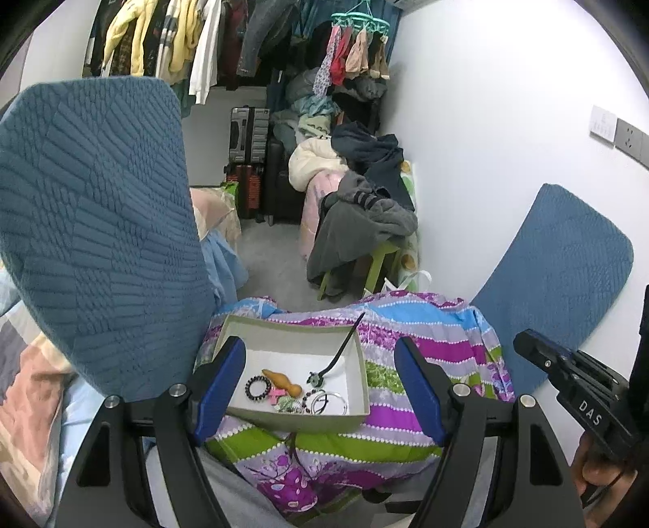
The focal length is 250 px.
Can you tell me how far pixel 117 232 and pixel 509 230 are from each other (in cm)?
87.6

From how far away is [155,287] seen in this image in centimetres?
28.3

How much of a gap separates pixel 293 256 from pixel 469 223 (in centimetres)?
104.6

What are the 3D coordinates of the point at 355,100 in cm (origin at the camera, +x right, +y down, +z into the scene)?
(23.8, -114.4, 136.8)

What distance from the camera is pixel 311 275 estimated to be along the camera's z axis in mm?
1242

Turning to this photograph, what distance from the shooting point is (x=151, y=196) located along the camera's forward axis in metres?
0.268

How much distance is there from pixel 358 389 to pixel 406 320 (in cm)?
31.0

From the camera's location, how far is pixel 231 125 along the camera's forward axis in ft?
4.445

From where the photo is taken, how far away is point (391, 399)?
0.439 metres

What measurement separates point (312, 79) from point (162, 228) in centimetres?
153.4

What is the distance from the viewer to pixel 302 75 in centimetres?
128.3

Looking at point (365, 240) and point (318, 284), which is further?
point (318, 284)

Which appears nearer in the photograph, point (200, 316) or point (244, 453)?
point (244, 453)

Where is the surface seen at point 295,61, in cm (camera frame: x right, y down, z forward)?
(-16.0, -138.8, 120.9)

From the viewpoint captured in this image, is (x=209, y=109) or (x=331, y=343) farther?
(x=209, y=109)

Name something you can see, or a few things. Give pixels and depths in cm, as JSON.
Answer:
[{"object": "shallow box", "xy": [283, 328], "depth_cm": 44.3}, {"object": "green stool", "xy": [381, 260], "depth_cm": 97.1}, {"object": "striped floral quilt", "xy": [446, 351], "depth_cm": 57.3}]

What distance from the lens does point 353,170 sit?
1210 millimetres

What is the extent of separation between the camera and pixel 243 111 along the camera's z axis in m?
1.318
